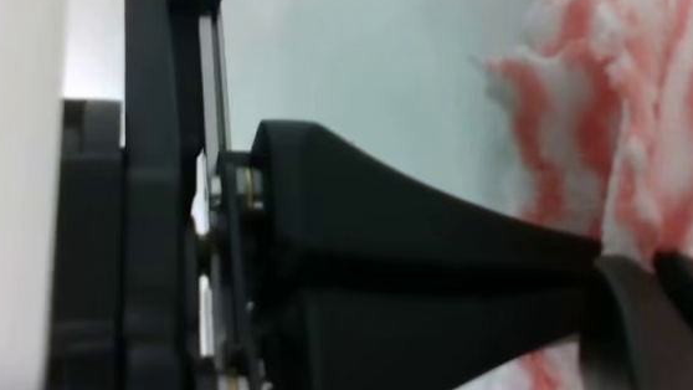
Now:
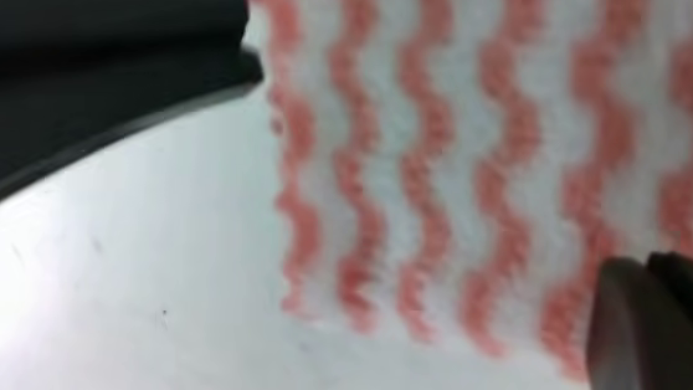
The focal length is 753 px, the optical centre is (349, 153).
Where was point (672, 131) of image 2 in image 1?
out of view
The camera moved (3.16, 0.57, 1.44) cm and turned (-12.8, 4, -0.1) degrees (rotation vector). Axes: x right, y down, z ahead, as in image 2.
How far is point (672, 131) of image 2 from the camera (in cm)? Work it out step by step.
Match in image 1: out of view, so can't triangulate
Depth by eye ≈ 12.9 cm
